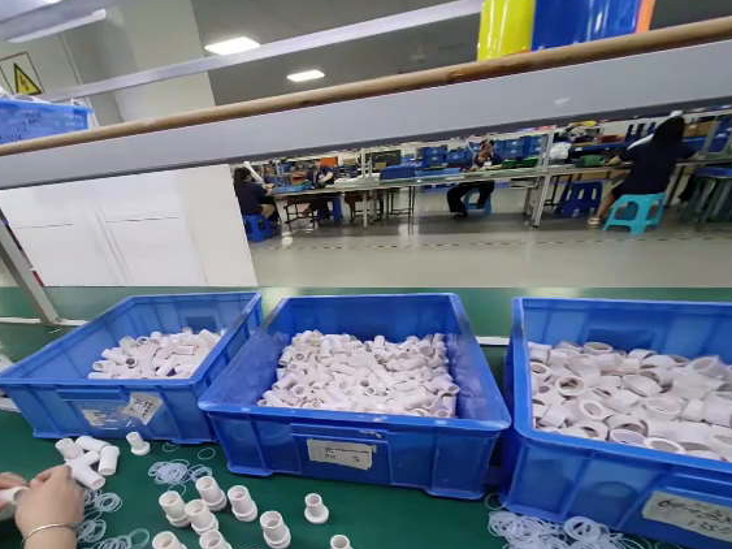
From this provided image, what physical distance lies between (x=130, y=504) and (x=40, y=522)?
0.401ft

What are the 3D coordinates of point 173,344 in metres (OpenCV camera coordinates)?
(-0.449, 0.210, 0.872)

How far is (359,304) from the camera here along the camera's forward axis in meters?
0.886

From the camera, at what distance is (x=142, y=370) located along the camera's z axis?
30.78 inches

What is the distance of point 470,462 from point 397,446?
88 mm

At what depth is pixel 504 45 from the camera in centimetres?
41.3

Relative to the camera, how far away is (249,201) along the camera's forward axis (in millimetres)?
5706

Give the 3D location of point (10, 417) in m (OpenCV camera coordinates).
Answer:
(-0.734, 0.384, 0.669)

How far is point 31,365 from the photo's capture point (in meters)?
0.597

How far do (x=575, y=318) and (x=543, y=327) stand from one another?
54 millimetres

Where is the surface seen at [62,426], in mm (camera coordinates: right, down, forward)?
(-511, 335, 559)

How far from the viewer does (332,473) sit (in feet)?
1.635

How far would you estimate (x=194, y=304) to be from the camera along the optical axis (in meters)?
0.944

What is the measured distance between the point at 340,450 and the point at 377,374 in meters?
0.261

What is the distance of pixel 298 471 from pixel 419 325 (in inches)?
19.00

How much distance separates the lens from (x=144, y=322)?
94.5 centimetres

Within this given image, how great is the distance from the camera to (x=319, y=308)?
88.6cm

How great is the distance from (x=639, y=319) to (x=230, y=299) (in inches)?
31.37
